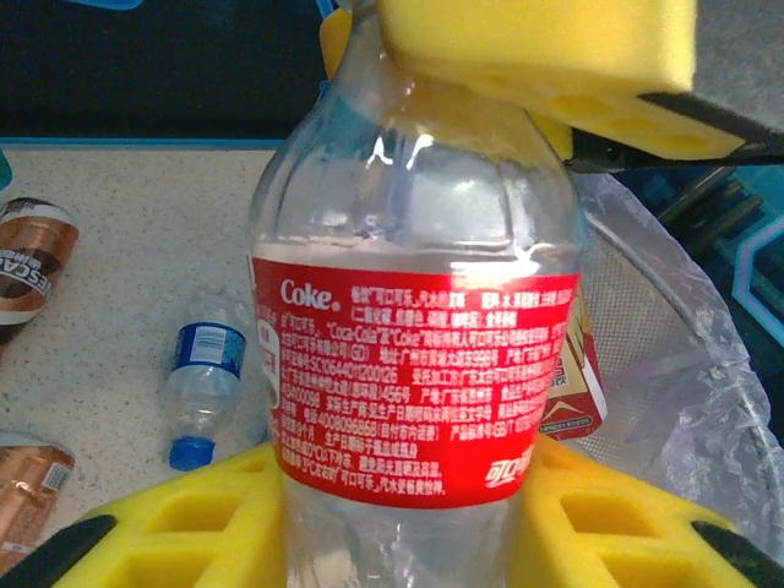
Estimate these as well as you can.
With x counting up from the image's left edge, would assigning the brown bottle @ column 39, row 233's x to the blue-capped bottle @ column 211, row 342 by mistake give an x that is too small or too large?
too small
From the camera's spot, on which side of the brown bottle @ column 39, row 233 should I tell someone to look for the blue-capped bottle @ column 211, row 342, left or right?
right
